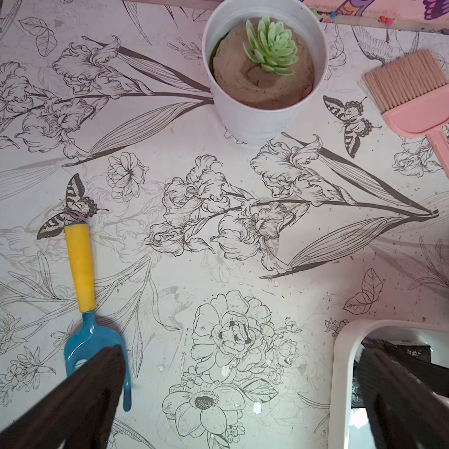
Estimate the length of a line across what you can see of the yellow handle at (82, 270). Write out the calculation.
Actual size ≈ 10.1 cm
Edges: (75, 224), (89, 310)
Size in pixels = √((89 − 75)² + (310 − 224)²) = 87 px
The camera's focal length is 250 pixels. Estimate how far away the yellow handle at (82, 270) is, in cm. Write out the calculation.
Depth = focal length × actual size / size in pixels = 250 × 10.1 / 87 = 29.0 cm
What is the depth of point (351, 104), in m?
0.382
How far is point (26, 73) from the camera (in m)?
0.359
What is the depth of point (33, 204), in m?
0.334
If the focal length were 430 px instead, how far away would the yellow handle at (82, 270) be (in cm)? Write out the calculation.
Depth = focal length × actual size / size in pixels = 430 × 10.1 / 87 = 49.9 cm
